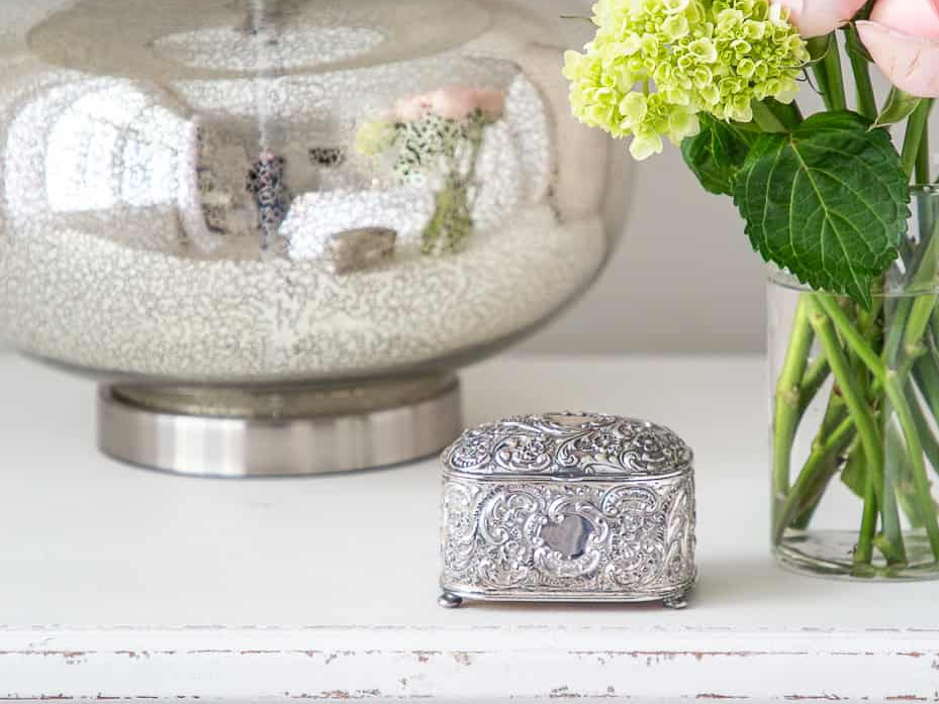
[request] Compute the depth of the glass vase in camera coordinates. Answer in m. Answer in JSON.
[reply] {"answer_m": 1.34}
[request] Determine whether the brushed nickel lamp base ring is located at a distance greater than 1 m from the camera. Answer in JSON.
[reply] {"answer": true}
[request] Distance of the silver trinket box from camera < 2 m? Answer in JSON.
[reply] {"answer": true}
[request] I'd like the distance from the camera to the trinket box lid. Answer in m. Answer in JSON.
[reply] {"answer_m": 1.32}
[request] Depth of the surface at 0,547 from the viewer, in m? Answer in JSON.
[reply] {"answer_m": 1.43}
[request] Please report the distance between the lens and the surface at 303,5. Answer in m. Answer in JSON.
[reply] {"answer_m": 1.47}
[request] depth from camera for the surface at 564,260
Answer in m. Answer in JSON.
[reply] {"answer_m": 1.52}
